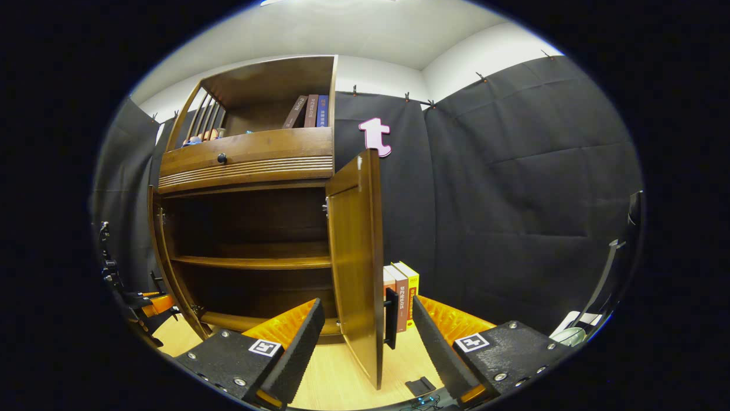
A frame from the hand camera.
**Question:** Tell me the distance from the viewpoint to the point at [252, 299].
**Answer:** Roughly 678 mm.

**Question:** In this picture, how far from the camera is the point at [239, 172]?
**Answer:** About 388 mm from the camera.

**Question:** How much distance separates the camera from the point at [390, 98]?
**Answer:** Its depth is about 1198 mm.

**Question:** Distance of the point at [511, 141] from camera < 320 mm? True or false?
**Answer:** false

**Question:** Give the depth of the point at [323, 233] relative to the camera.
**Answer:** Somewhere near 865 mm.

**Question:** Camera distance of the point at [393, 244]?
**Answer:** That's 1082 mm.

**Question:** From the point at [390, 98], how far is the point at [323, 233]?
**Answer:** Close to 1193 mm.

